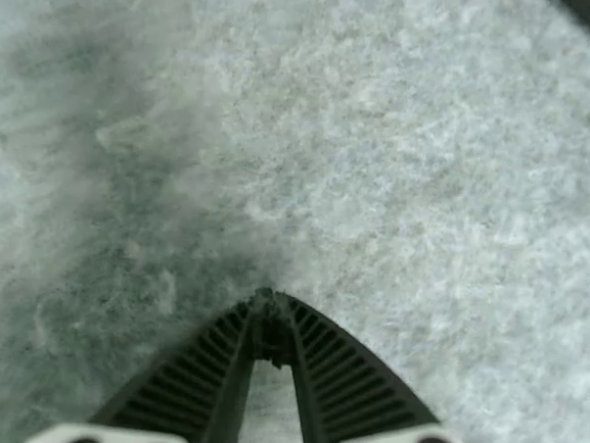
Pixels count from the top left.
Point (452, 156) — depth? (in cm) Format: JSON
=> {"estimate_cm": 13.7}
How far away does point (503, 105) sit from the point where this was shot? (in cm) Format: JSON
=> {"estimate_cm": 13.9}
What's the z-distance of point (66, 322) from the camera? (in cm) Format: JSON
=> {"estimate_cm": 13.4}
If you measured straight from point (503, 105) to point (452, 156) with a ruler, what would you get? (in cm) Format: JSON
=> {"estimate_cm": 2.3}
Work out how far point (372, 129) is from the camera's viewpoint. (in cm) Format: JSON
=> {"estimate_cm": 13.9}
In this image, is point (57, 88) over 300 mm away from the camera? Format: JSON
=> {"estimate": false}
